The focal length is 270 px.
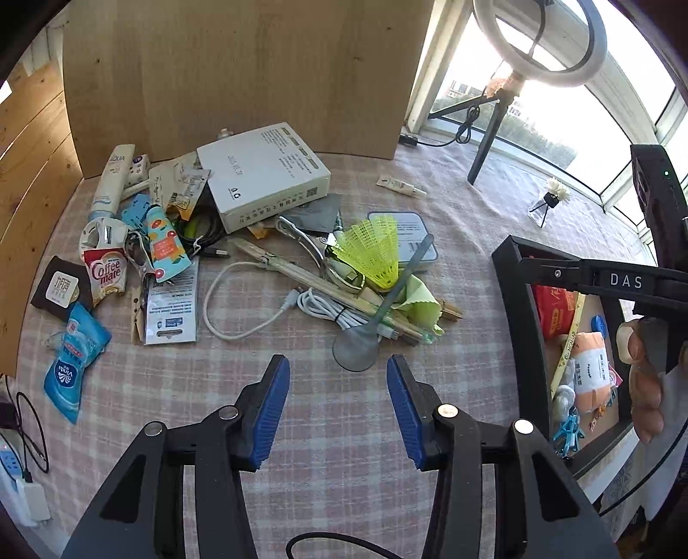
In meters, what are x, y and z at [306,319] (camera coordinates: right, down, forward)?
(-0.030, 0.026, 0.240)

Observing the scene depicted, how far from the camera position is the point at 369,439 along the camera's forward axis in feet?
0.661

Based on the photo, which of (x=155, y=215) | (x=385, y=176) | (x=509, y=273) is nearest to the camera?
(x=155, y=215)

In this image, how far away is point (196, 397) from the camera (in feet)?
0.628

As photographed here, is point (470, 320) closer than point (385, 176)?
Yes

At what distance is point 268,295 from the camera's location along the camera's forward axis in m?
0.244

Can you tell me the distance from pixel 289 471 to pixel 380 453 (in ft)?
0.260

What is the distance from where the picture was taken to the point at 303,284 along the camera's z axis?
0.834 feet

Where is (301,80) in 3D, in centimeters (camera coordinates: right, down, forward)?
(-4.8, -26.8, 25.4)

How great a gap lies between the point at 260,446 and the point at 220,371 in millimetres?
159

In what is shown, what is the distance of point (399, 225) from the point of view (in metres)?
0.275

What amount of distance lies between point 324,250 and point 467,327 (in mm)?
174

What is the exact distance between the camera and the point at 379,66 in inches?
9.67

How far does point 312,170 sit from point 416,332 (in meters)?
0.189

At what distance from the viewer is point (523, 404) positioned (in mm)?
227

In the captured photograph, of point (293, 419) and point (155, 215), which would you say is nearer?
point (293, 419)

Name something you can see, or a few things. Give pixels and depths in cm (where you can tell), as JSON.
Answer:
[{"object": "yellow-green shuttlecock", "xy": [374, 251], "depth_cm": 21.3}, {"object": "small cream tube", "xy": [400, 185], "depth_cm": 33.4}, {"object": "tabletop", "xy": [327, 430], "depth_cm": 20.0}, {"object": "blue Vinda tissue pack", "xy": [73, 370]}, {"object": "pale green cloth", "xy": [415, 301], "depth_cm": 21.5}, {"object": "white box", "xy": [262, 172], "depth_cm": 24.3}]

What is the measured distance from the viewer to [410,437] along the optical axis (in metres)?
0.073
